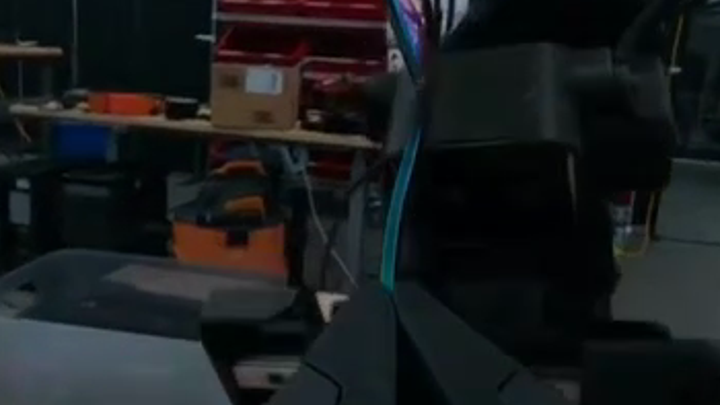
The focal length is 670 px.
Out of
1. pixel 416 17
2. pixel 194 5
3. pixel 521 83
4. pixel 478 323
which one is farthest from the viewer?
pixel 194 5

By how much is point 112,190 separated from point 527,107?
269.8 centimetres

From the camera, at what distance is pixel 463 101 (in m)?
0.163

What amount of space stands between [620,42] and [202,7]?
4430 mm

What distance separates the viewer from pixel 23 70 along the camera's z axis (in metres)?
3.747

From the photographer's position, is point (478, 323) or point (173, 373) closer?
point (478, 323)

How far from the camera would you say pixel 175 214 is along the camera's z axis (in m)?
2.484

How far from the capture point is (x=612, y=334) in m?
0.171

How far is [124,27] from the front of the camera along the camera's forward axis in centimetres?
434.3

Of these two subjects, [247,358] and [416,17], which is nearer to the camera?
[416,17]

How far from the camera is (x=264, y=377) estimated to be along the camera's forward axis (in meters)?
0.210

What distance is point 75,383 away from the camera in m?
0.392

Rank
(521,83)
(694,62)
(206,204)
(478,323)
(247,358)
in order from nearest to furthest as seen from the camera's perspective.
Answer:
(521,83) < (478,323) < (247,358) < (206,204) < (694,62)

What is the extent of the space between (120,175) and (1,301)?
2.429m

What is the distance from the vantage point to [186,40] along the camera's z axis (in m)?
4.309

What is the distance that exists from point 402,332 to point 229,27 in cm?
381.2

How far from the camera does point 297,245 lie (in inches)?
108.02

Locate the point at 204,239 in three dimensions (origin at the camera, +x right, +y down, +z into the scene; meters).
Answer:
(-0.569, 0.136, 2.417)

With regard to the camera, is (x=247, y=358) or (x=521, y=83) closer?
(x=521, y=83)

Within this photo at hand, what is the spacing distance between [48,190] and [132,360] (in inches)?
101.27

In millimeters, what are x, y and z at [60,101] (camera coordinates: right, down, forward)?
(-1344, -451, 2935)

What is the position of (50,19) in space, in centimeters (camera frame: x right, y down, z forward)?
(-209.5, -123.6, 441.5)

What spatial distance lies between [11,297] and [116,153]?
9.074ft
